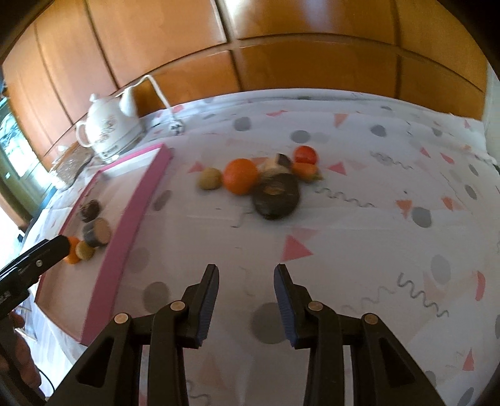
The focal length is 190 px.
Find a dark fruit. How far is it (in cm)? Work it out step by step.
Pixel: (277, 195)
Edges: (253, 203), (299, 190)
Size in pixels = sqrt((299 - 253)^2 + (203 - 190)^2) = 48 px
Real size ≈ 4.4 cm
Depth = focal length * real size / size in pixels = 190 * 4.4 / 48 = 17.4 cm
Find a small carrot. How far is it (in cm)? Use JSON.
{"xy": [308, 172], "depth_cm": 19.5}
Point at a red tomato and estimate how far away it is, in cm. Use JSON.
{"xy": [304, 154], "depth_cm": 21.0}
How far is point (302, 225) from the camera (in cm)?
17.1
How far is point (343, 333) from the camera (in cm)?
6.3
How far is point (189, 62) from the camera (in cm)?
34.3
